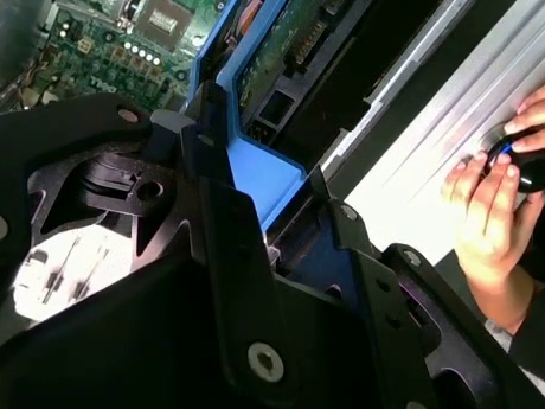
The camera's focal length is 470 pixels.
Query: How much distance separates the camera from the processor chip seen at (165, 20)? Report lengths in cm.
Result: 41.6
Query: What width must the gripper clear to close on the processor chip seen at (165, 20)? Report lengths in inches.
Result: 1.6
